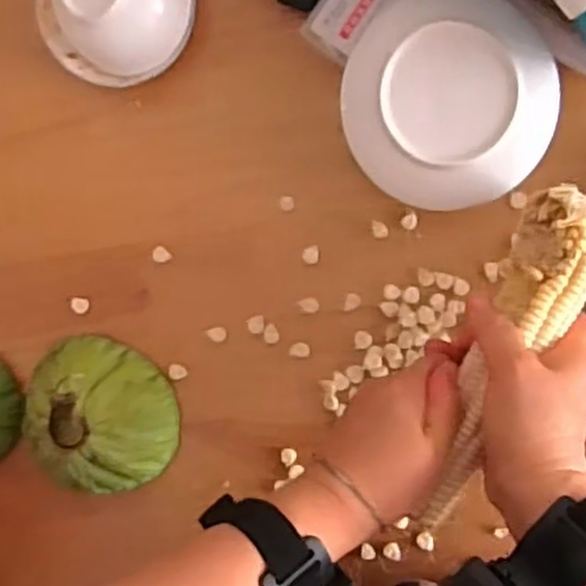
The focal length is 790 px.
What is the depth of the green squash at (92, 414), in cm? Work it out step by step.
Endpoints: (101, 335), (101, 495)
Real size ≈ 10.3 cm
Size in pixels = 495 − 335 = 160 px
Distance from the camera = focal length × real size ÷ size in pixels = 790 × 10.3 ÷ 160 = 50.9 cm
